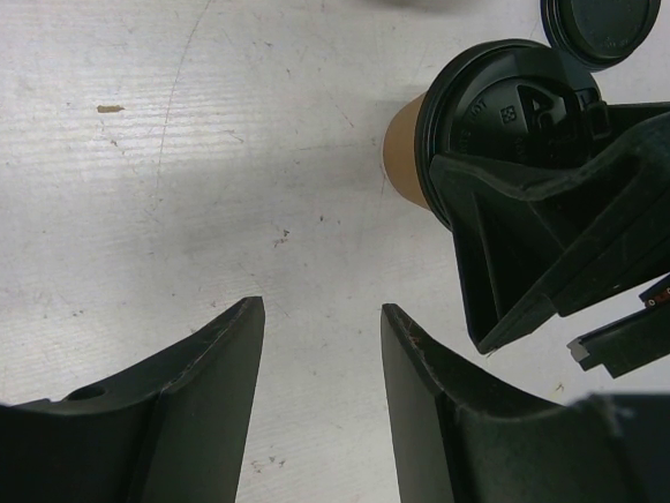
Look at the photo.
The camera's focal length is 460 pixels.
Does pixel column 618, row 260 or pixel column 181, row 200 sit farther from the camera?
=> pixel column 181, row 200
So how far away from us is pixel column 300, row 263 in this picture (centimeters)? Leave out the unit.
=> 27.8
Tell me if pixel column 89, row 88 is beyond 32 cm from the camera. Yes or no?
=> No.
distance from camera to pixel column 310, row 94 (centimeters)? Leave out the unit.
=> 26.2
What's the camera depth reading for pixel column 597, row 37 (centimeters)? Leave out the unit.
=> 29.8
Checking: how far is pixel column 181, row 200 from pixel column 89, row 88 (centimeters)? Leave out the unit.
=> 7.0
